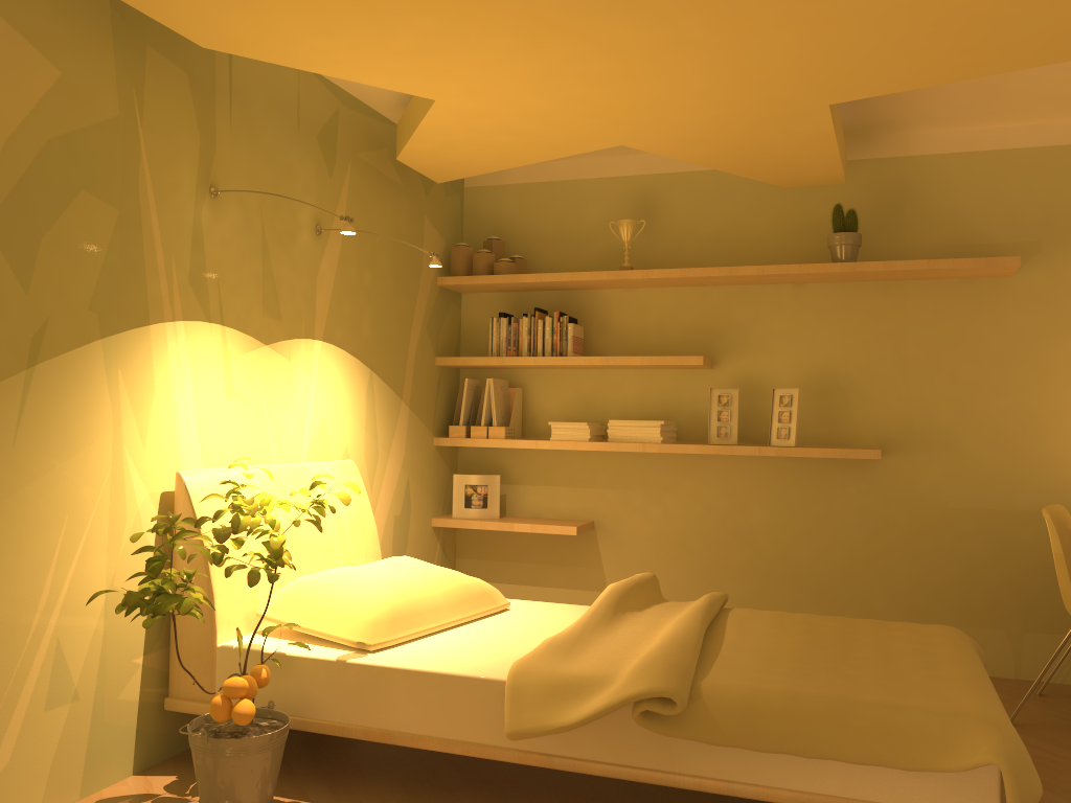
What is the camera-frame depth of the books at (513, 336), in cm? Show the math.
Edges: (513, 316), (511, 356)
Real size across the view ~ 19.9 cm
Size in the image = sqrt((513 - 511)**2 + (356 - 316)**2) = 40 px
Focal length ~ 930 px
Depth = focal length * real size / size in the image = 930 * 19.9 / 40 = 462.7 cm
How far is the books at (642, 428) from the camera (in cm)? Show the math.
Edges: (607, 428), (677, 428)
Real size across the view ~ 33.1 cm
Size in the image = 677 - 607 = 70 px
Depth = focal length * real size / size in the image = 930 * 33.1 / 70 = 439.8 cm
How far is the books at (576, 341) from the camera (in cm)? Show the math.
Edges: (575, 323), (575, 355)
Real size across the view ~ 15.8 cm
Size in the image = 355 - 323 = 32 px
Depth = focal length * real size / size in the image = 930 * 15.8 / 32 = 459.2 cm
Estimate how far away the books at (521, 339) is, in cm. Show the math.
Edges: (522, 317), (522, 356)
Real size across the view ~ 19.2 cm
Size in the image = 356 - 317 = 39 px
Depth = focal length * real size / size in the image = 930 * 19.2 / 39 = 457.8 cm
